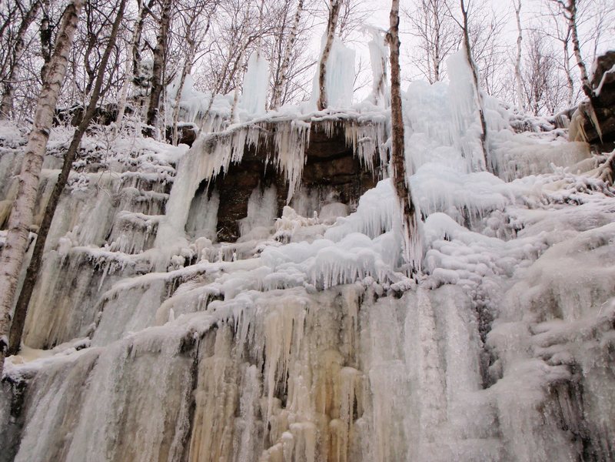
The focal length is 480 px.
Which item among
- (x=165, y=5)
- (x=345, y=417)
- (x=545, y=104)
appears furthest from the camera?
(x=545, y=104)

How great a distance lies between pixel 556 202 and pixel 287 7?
41.2 ft

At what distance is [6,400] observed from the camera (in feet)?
16.9

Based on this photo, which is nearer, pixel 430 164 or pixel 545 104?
pixel 430 164

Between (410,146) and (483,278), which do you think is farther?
(410,146)

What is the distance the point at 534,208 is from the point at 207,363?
12.7ft

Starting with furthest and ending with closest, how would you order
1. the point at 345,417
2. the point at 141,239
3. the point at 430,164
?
the point at 141,239
the point at 430,164
the point at 345,417

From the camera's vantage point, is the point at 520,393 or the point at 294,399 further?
the point at 294,399

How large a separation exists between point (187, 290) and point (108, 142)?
14.7 ft

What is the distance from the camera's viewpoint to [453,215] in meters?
5.53

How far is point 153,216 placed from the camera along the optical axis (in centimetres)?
823

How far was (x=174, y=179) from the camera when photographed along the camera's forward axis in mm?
8867

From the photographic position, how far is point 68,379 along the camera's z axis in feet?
15.9

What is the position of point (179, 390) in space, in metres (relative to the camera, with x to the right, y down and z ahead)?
(-1.21, 1.51, 4.51)

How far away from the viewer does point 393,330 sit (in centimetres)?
439

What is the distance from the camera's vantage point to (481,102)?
759 centimetres

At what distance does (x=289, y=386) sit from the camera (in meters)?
4.27

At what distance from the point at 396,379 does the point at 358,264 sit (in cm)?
127

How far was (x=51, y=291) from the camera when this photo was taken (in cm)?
696

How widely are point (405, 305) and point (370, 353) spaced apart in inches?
22.4

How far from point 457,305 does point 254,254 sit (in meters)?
3.44

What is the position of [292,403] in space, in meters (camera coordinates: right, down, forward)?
(-0.13, 1.51, 4.17)

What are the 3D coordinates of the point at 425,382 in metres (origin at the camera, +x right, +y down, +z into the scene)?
(0.98, 1.26, 3.95)
